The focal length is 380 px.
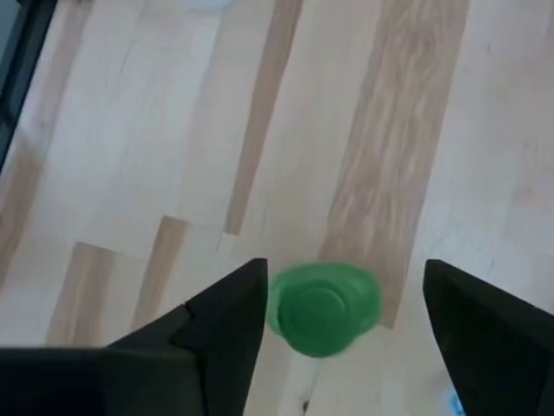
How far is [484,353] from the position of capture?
0.071 meters

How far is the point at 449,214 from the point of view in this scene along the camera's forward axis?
0.611ft

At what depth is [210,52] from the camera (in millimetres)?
215

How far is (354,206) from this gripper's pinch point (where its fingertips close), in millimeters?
91

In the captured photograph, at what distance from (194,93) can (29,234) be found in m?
0.120

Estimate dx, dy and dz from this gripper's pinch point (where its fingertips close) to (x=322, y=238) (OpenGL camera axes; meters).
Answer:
(0.004, 0.003, -0.087)

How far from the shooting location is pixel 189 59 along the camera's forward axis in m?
0.216

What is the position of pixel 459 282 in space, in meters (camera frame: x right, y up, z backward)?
(0.043, -0.017, -0.084)

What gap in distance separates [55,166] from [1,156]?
0.033m

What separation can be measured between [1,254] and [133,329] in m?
0.086

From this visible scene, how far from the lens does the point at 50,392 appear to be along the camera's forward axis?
0.038m

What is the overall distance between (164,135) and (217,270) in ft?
0.263

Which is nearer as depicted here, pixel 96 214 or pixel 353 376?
pixel 353 376

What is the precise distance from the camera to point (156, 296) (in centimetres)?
20.4

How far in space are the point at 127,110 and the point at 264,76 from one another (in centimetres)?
7.9

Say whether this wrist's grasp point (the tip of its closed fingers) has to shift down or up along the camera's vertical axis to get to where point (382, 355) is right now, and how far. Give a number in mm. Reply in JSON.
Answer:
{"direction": "down", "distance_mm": 55}

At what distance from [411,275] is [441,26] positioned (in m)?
0.137

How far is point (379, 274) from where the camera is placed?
0.188m

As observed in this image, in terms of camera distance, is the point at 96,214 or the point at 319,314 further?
the point at 96,214

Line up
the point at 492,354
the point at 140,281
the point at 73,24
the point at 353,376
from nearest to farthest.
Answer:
the point at 492,354
the point at 353,376
the point at 140,281
the point at 73,24

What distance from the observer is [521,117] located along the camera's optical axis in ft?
0.612

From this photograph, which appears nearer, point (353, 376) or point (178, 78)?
point (353, 376)

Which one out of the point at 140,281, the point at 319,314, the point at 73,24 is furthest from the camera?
the point at 73,24

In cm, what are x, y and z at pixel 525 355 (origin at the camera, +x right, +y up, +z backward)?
(4.2, -2.5, -5.9)

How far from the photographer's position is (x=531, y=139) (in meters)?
0.184

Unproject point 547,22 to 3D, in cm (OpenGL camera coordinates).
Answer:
(14.7, 10.1, -19.0)

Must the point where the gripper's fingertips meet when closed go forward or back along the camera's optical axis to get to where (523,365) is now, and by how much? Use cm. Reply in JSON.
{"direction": "back", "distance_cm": 4.8}
